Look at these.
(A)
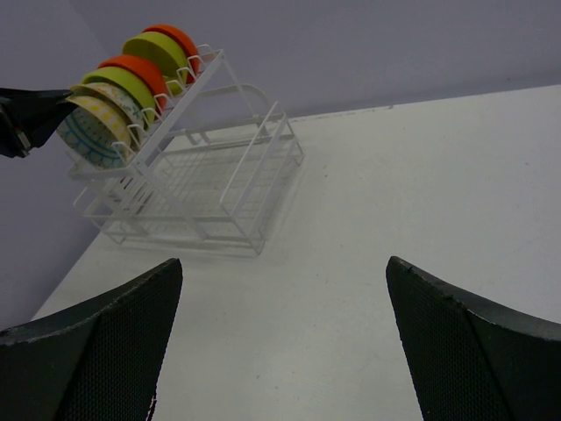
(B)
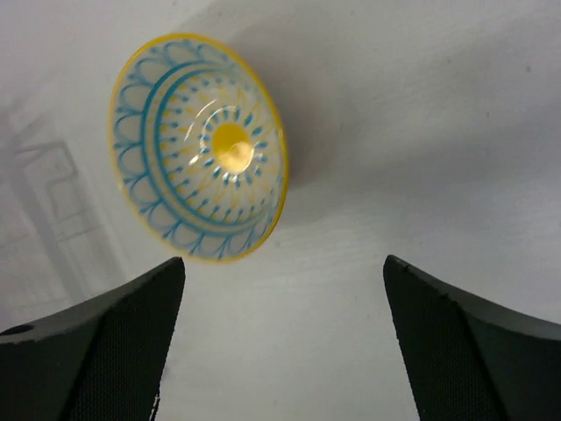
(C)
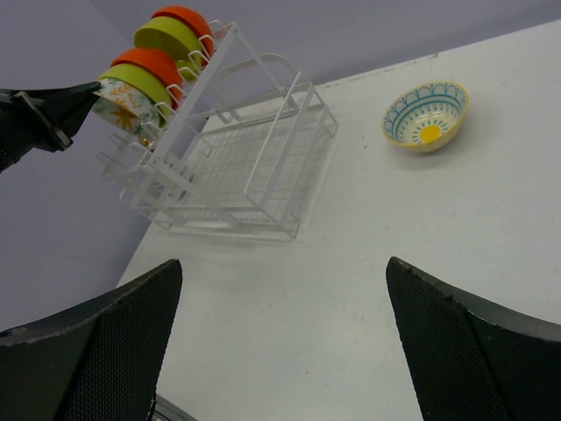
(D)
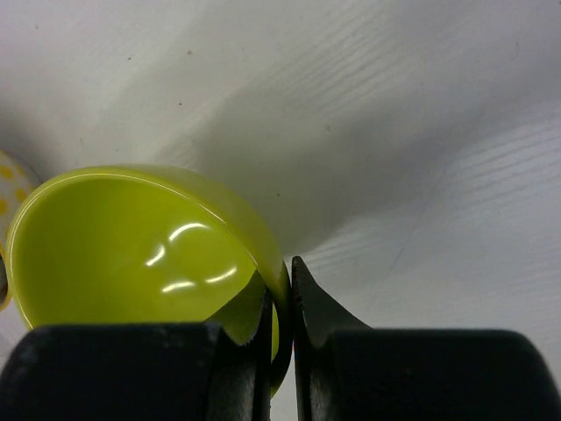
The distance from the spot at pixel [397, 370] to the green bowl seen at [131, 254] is 15.7 cm.
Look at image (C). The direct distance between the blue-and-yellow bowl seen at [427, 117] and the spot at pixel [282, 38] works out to 38.5 cm.
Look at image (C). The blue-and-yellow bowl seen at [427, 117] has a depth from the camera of 53.4 cm.
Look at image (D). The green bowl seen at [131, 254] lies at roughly 16.3 cm from the camera.
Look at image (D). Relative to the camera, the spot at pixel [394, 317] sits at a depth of 17.9 cm.
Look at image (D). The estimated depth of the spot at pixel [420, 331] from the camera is 3.4 cm.
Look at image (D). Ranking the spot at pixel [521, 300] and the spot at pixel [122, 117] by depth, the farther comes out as the spot at pixel [122, 117].
